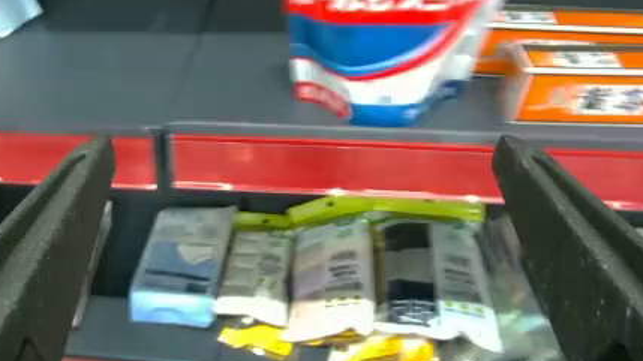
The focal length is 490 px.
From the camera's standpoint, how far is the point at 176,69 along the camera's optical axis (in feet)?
1.34

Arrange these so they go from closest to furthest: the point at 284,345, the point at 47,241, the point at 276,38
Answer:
the point at 47,241 < the point at 276,38 < the point at 284,345

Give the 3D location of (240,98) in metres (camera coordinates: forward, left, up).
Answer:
(0.378, 0.064, 0.064)

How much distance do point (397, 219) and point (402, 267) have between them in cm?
7.7

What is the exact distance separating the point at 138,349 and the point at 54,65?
414 mm

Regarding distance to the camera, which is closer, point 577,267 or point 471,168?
point 577,267

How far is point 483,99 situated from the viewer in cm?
38.0

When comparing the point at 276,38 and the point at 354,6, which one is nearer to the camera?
the point at 354,6

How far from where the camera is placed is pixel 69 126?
35.0cm

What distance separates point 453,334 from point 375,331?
0.09 meters

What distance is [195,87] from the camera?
38.9 cm

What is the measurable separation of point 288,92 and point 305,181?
0.08 m

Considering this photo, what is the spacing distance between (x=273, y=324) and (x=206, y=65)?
0.39m

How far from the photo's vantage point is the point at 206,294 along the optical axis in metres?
0.67

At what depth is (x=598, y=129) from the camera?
0.36 meters

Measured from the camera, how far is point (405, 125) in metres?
0.36

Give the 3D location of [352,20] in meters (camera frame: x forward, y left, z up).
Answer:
(0.309, -0.018, 0.100)

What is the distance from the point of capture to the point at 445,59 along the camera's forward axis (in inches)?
13.18

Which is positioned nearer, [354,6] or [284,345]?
[354,6]

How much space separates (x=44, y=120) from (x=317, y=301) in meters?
0.42

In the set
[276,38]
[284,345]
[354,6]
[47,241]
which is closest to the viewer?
[47,241]

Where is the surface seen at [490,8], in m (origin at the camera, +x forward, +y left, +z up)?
(0.319, -0.104, 0.107)

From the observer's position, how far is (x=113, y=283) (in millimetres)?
708
